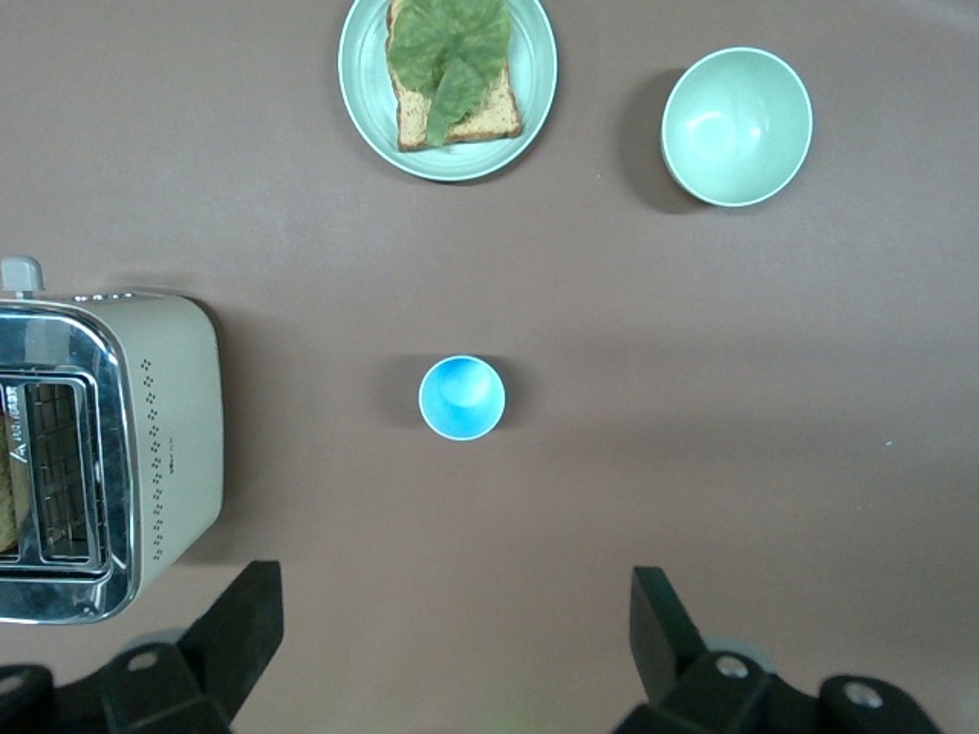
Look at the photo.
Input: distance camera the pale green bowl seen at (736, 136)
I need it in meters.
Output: approximately 0.565 m
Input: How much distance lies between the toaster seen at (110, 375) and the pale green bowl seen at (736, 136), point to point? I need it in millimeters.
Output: approximately 575 mm
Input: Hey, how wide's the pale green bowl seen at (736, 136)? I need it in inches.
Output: approximately 5.3 in
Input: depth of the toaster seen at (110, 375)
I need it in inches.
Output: approximately 16.7 in
